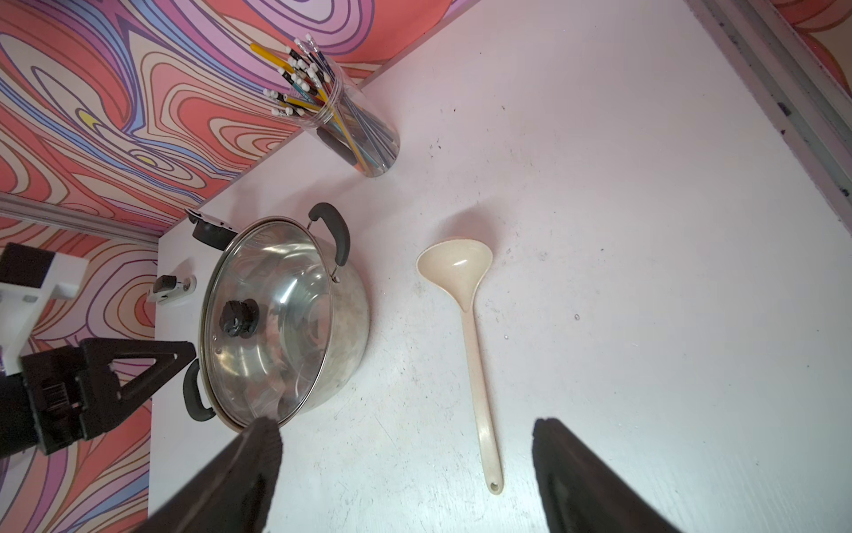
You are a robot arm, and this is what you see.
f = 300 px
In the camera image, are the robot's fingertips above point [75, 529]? yes
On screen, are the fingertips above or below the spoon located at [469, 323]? below
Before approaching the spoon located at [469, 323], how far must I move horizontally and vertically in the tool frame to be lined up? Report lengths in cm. right: 7.2, down: 14.2
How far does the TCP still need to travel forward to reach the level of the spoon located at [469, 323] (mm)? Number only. 248
